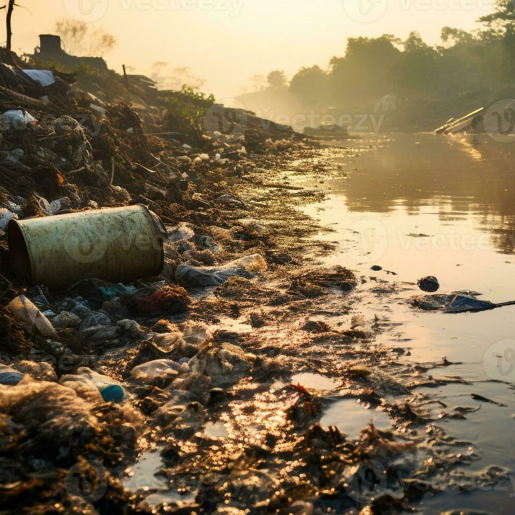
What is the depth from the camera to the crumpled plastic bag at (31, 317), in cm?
387.7
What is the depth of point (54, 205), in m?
6.164
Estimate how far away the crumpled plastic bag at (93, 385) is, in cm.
313.1
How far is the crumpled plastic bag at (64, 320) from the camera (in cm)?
419.5
